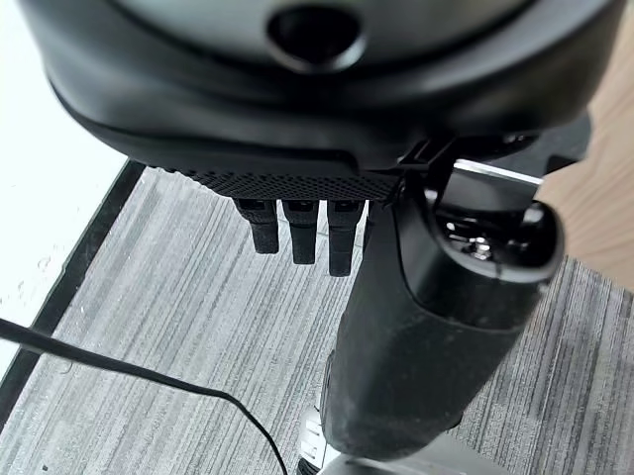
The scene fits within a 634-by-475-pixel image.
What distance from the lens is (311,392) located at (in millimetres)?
588

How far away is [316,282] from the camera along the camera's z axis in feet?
2.117

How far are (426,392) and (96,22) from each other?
0.352 ft

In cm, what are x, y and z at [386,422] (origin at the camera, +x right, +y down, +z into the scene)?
(1.9, 6.0, 10.4)

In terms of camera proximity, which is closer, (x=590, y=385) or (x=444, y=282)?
(x=444, y=282)

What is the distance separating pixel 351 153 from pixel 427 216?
0.068 feet

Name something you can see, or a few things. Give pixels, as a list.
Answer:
- grey carpet (177, 327)

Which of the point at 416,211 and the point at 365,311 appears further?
the point at 365,311

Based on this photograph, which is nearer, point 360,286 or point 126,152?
point 126,152

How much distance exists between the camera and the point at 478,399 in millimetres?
561

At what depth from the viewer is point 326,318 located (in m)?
0.624

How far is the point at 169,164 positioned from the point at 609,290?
2.649 ft

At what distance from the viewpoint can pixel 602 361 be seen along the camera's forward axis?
56.8 centimetres

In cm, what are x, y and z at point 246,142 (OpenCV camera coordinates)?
(-1.7, -2.1, 5.8)

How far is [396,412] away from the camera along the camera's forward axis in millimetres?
98

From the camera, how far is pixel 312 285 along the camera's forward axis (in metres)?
0.643

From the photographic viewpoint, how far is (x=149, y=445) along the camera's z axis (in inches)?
22.67

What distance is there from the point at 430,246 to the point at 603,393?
0.742 m
